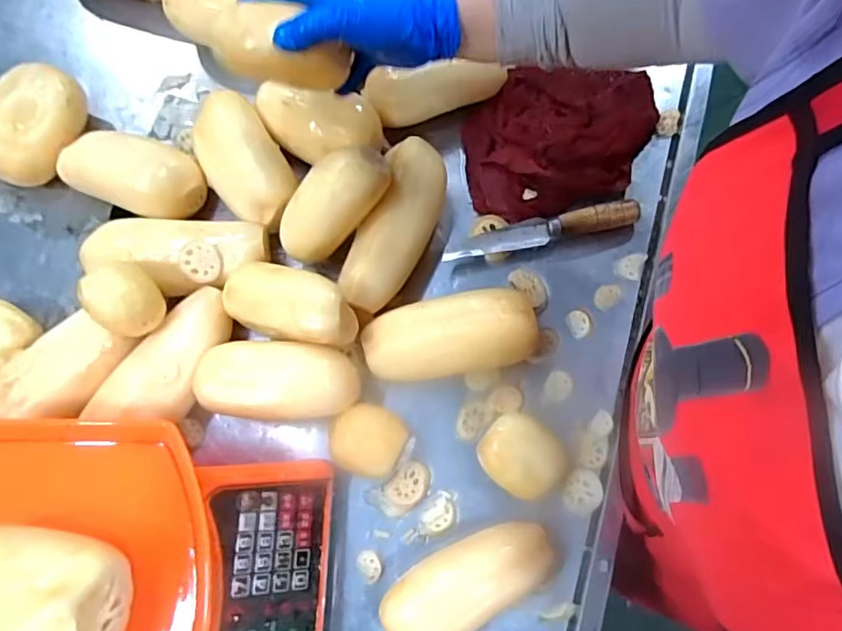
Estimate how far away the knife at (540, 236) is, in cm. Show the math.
Edges: (442, 255), (640, 209)
Actual size across the view ≈ 20.6 cm
Apparent size = √((640 − 442)² + (255 − 209)²) = 203 px
Focal length ≈ 550 px
Depth = focal length × actual size / apparent size = 550 × 20.6 / 203 = 55.8 cm
